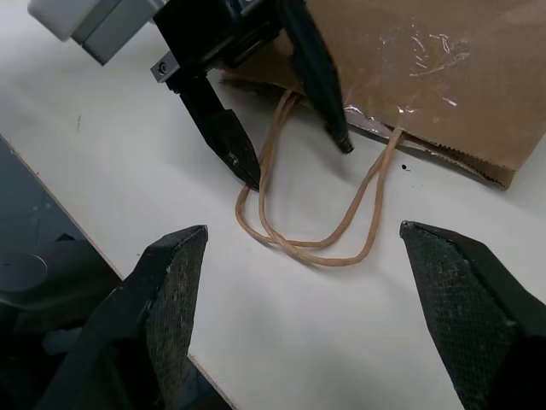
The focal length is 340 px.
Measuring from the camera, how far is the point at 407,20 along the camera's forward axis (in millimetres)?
187

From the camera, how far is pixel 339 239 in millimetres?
171

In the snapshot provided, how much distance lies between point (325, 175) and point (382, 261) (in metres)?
0.055

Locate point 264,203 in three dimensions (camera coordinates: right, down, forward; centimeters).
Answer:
(-0.2, 0.0, 18.3)

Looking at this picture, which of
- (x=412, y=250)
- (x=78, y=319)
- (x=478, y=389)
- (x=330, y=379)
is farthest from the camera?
(x=78, y=319)

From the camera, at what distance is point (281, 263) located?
0.168m

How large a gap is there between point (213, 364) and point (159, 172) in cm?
11.2

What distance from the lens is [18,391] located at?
0.973 feet

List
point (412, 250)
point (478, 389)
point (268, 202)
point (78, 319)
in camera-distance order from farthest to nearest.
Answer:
point (78, 319) > point (268, 202) > point (412, 250) > point (478, 389)

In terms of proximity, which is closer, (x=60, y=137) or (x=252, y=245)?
(x=252, y=245)

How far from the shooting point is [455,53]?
0.577ft

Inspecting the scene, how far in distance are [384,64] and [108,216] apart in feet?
0.594

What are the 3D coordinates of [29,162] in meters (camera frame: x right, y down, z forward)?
(-0.157, -0.028, 0.220)

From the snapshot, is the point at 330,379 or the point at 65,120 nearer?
the point at 330,379

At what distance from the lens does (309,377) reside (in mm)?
142

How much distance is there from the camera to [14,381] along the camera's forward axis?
0.993 ft

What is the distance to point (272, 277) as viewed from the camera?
0.165 metres

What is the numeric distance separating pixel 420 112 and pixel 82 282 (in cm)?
36.9

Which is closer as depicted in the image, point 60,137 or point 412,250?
point 412,250

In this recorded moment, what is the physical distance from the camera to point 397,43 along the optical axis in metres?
0.188

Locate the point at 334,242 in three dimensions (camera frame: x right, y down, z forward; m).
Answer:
(0.034, 0.019, 0.170)

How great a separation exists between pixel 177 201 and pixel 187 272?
11.3 cm

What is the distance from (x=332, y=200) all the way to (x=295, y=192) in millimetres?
20
